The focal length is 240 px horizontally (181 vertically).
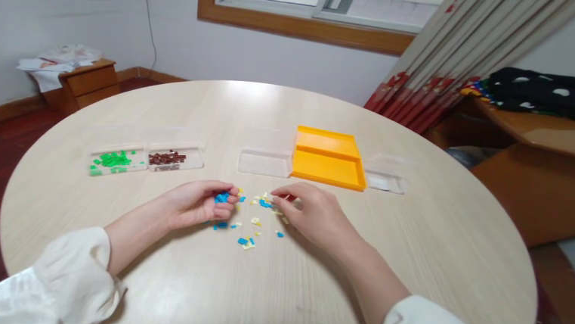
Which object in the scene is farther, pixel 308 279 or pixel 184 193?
pixel 308 279

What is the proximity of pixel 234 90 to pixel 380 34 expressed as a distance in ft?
4.212

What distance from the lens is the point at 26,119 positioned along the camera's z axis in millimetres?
1180

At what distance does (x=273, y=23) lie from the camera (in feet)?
5.152

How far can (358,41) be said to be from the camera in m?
1.647

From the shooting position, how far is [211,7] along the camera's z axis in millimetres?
1513

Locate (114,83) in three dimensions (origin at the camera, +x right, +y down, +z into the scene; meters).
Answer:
(-1.238, -0.768, 1.460)

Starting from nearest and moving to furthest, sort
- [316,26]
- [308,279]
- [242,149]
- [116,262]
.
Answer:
[116,262], [308,279], [242,149], [316,26]

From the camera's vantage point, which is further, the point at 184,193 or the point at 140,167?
the point at 140,167

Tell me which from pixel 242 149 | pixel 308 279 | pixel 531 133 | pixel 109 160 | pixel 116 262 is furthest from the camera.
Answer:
pixel 531 133

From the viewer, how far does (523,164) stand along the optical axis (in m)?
1.165

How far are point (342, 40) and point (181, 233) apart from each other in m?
1.864

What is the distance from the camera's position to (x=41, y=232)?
0.232 m

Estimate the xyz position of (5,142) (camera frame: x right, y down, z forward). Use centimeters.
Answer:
(-167.6, -15.1, 103.7)

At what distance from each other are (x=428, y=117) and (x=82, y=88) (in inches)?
88.36

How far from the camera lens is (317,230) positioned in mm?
293

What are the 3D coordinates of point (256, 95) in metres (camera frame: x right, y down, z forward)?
(-0.088, -0.251, 0.679)

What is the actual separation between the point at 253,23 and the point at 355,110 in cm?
136.5

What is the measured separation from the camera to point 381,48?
66.58 inches

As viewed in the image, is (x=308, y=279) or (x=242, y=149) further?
(x=242, y=149)

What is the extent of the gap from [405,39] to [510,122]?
0.795 meters

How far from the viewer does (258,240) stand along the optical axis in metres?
0.328

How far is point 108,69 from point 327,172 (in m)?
1.734
